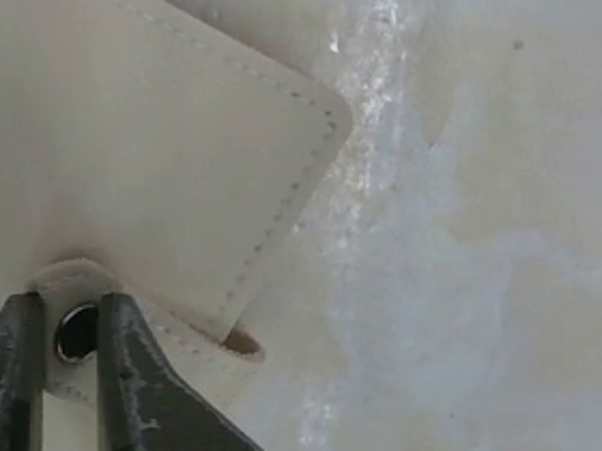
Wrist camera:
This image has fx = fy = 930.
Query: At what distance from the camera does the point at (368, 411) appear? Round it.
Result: 0.18 meters
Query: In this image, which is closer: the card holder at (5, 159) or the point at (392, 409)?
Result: The card holder at (5, 159)
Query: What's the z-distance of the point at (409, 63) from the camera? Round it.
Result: 0.16 meters
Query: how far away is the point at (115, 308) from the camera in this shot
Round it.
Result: 0.13 meters
